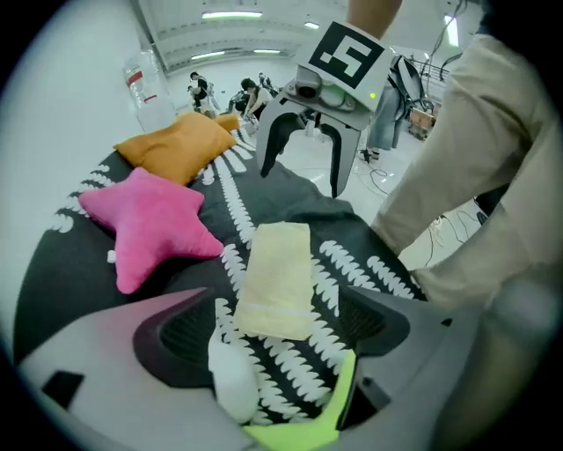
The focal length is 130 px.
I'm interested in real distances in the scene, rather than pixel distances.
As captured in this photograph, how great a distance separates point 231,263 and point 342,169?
0.27 meters

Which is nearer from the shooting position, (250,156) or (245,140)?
(250,156)

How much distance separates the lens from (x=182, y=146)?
1.494ft

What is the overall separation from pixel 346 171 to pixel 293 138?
1921 mm

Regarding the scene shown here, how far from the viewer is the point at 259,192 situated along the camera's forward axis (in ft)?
1.35

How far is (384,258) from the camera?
0.25 m

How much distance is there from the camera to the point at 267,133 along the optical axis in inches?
5.73

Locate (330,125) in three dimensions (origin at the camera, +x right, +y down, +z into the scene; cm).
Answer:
(5.8, -11.2, 12.8)

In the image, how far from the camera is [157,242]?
0.19 meters

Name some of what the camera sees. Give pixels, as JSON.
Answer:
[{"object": "star", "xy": [144, 220]}]

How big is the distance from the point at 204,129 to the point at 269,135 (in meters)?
0.68

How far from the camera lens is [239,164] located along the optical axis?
53.6 cm

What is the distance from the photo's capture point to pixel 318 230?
1.021 feet

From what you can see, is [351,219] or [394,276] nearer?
[394,276]

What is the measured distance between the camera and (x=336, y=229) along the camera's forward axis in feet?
1.01

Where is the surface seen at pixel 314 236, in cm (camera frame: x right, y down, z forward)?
(7.9, 3.2, 30.0)

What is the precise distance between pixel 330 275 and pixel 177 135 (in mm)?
783

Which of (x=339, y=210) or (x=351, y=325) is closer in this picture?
(x=351, y=325)
